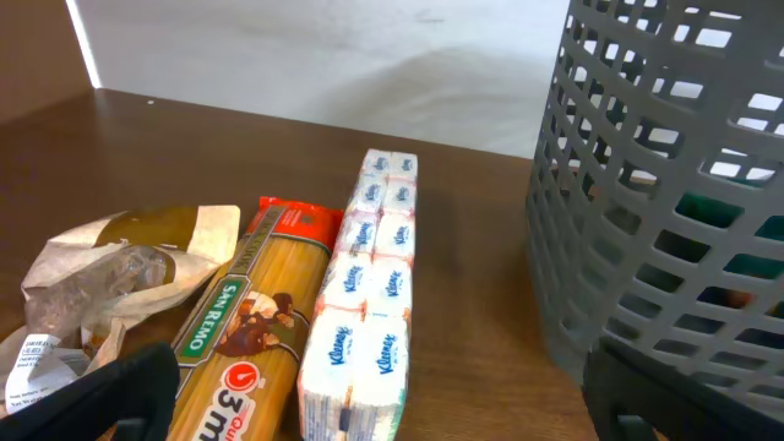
- Sliding the camera sideways to get the spaghetti packet at (245,331) out of the shot quickest, which way should it move, right or left? Return JSON.
- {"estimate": "right"}
- To wedge a folded napkin into the gap between the spaghetti packet at (245,331) and the Kleenex tissue pack at (366,282), which side of the spaghetti packet at (245,331) should it go against, from the camera's view: left or right? Return JSON.
- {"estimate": "right"}
